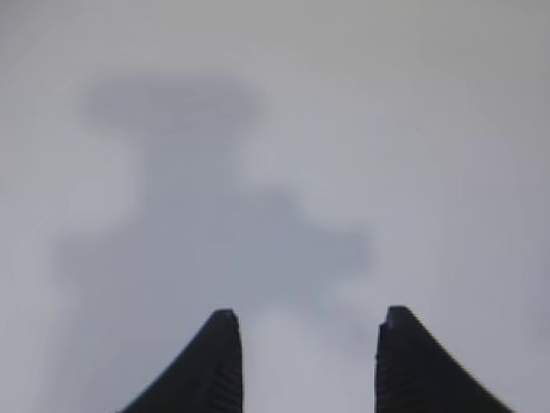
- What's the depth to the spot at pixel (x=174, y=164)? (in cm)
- 33.2 cm
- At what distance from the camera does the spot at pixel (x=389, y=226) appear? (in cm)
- 32.4 cm
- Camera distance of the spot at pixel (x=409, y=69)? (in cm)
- 34.9 cm
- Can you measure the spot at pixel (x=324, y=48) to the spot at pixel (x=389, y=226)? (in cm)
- 11.6 cm
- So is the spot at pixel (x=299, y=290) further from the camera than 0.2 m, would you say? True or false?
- true
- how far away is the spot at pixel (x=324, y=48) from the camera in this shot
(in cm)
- 35.2 cm
